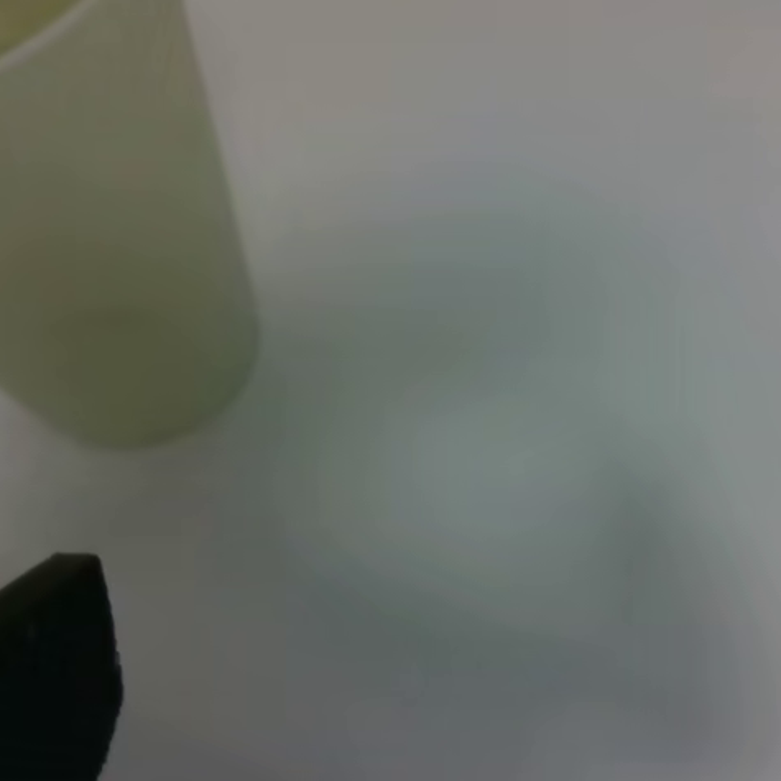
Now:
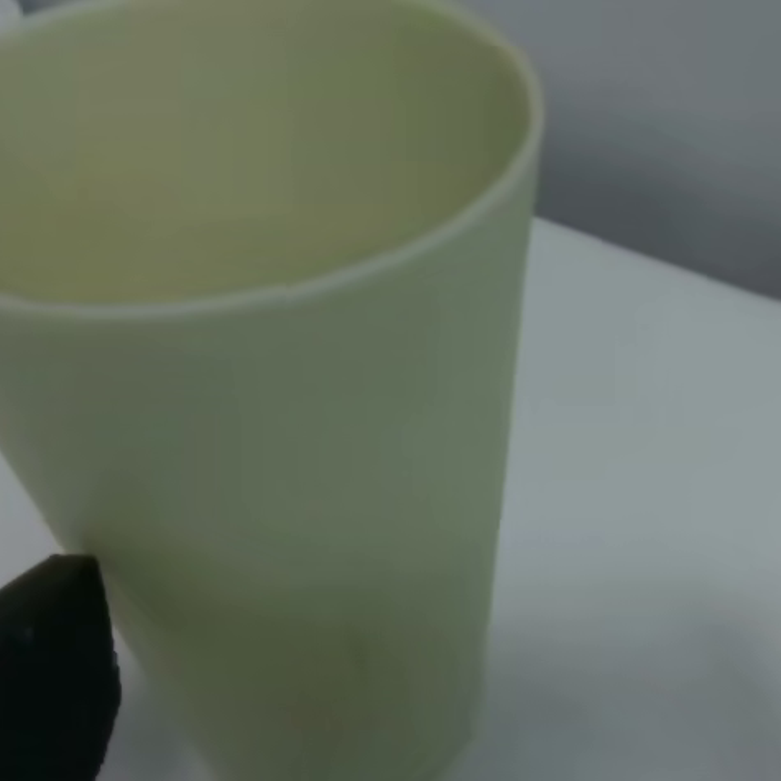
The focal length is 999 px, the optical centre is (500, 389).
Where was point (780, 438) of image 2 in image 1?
[519, 89]
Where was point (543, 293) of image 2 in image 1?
out of view
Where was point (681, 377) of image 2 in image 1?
[433, 36]
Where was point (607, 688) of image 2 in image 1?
[377, 323]
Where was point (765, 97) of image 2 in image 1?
out of view
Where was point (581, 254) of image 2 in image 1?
out of view
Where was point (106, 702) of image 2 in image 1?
on the gripper
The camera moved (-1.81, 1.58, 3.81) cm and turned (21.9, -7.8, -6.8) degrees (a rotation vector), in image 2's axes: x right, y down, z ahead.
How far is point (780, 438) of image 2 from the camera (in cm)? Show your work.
Same point in image 1: (519, 89)
Lens distortion: small
With the camera's turn undone = (519, 89) rotated by (-21.9, 7.8, 6.8) degrees = (666, 490)
Parallax in x = 666 − 780 = -114 px
Pixels from centre = 666 − 500 = 166 px
Depth = (focal length × move right − pixels from centre × move ahead) ÷ parallax = (999 × (-1.81) − 166 × 3.81) ÷ (-114) = (-1808.19 − 632.46) ÷ (-114) = -2440.65 ÷ (-114) = 21.4 cm
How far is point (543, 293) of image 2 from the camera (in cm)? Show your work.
Same point in image 1: out of view, so can't triangulate
Estimated depth ≈ 26.0 cm
